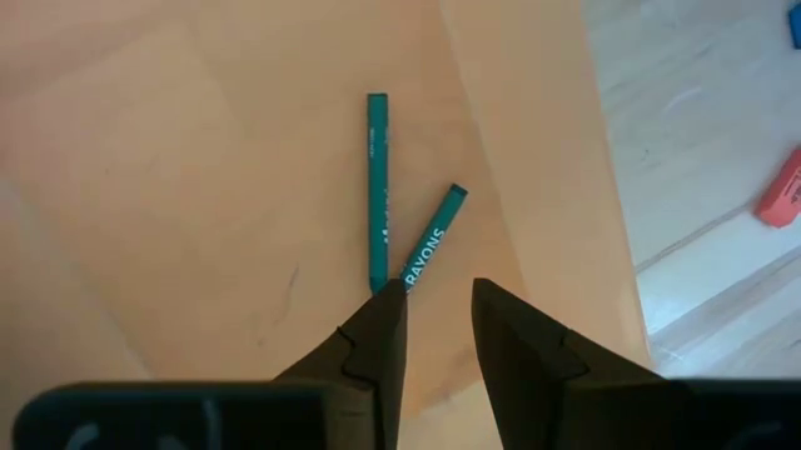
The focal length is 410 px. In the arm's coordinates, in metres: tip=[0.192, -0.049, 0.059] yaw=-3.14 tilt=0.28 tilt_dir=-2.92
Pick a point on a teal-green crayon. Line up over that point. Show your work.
Teal-green crayon: at (432, 236)
Spot straight below the gripper: (386, 232)
Error right in the image ~ 0.020 m
Error up in the image ~ -0.004 m
Image right, in the arm's axes = (cos(yaw), sin(yaw)) = (cos(-3.14), sin(-3.14)) = (-1.000, -0.002)
Image up, in the arm's axes = (-sin(yaw), cos(yaw)) = (0.002, -1.000)
Move = error right * image right + error up * image up = 0.020 * (-1.000, -0.002) + (-0.004) * (0.002, -1.000) = (-0.020, 0.004) m
Target = tip + move = (0.192, -0.049) + (-0.020, 0.004) = (0.172, -0.045) m
Length of the move = sqrt((-0.020)**2 + 0.004**2) = 0.02040 m
Lined up before moving (within 0.02 m)? 0.02040 >= 0.02, so no
